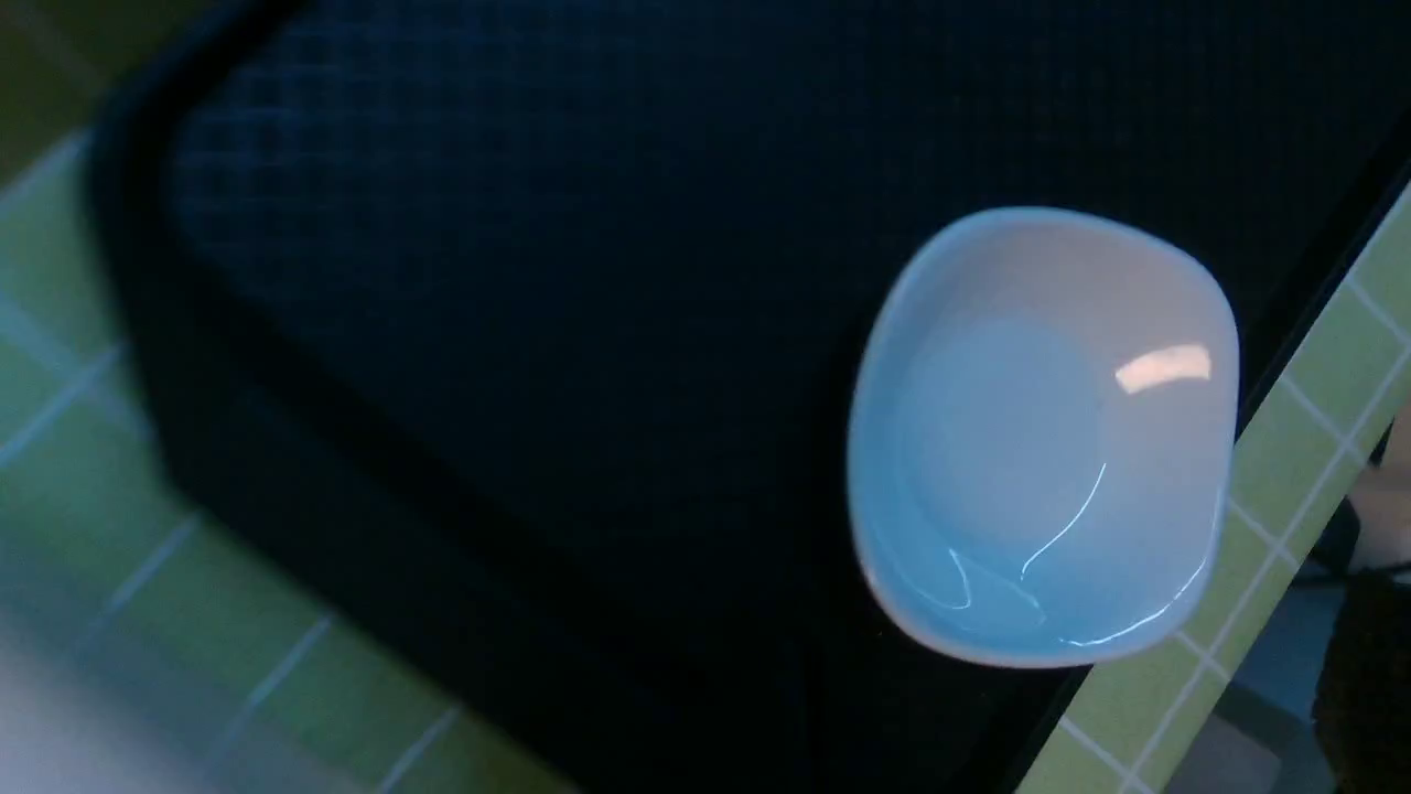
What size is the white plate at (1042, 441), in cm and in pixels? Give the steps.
Actual size: about 13.3 cm
Edges: (1014, 667), (1066, 211)
Size in pixels = sqrt((1066 - 1014)^2 + (667 - 211)^2) = 459 px
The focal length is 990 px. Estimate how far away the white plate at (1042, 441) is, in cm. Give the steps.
Distance from the camera = focal length * actual size / size in pixels = 990 * 13.3 / 459 = 28.7 cm
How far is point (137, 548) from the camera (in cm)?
23.2
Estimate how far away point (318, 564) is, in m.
0.237
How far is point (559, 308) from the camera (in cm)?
26.7
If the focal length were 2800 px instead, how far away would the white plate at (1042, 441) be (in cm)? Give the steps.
Distance from the camera = focal length * actual size / size in pixels = 2800 * 13.3 / 459 = 81.1 cm
